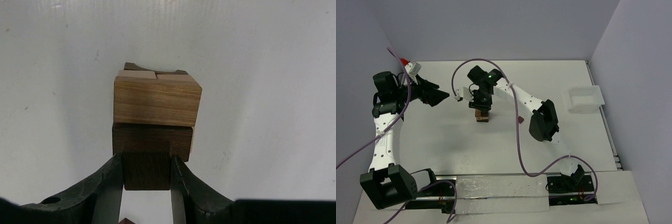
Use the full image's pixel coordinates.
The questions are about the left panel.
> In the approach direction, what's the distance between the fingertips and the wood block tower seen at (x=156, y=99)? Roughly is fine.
About 35 millimeters
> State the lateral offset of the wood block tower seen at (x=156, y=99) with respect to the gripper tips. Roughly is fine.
Right by 6 millimeters
